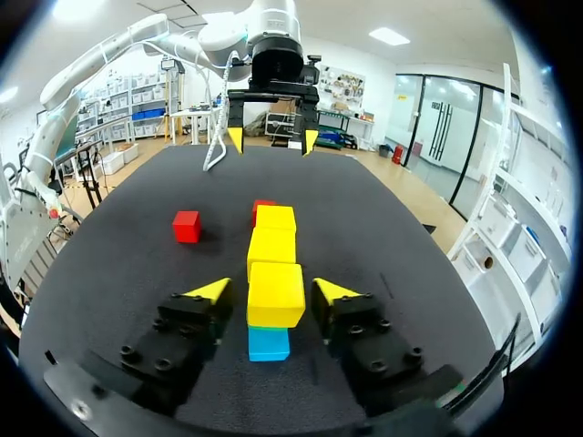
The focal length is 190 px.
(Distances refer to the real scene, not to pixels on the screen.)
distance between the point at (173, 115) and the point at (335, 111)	3.59 m
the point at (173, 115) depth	1.85 m
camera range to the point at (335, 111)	3.98 m
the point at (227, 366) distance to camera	0.12 m
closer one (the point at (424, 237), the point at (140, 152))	The point at (424, 237)
